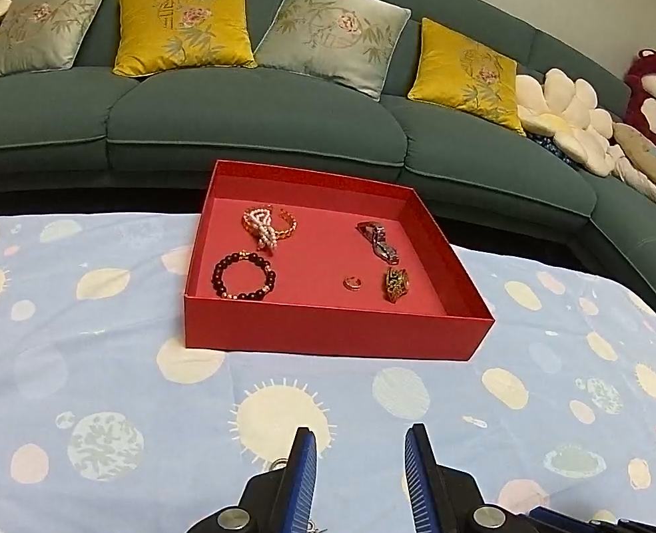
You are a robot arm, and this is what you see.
**Question:** Which one is more in the foreground, the spot at (x=575, y=101) or the spot at (x=224, y=179)?
**Answer:** The spot at (x=224, y=179)

**Question:** In terms of distance to the camera, which is greater: the spot at (x=611, y=240) or the spot at (x=244, y=424)?
**Answer:** The spot at (x=611, y=240)

**Question:** Depth estimate for the spot at (x=52, y=382), please.
**Answer:** Approx. 23.3 cm

**Question:** From the camera's point of view, is the spot at (x=104, y=374) or the spot at (x=651, y=69) farther away?
**Answer:** The spot at (x=651, y=69)

**Question:** Give the 3D distance separating the spot at (x=52, y=382) and the spot at (x=244, y=424).
**Answer:** Approx. 14.3 cm

**Question:** Length of the straight line joining the spot at (x=611, y=240) and the spot at (x=575, y=101)?
**Answer:** Approx. 74.2 cm

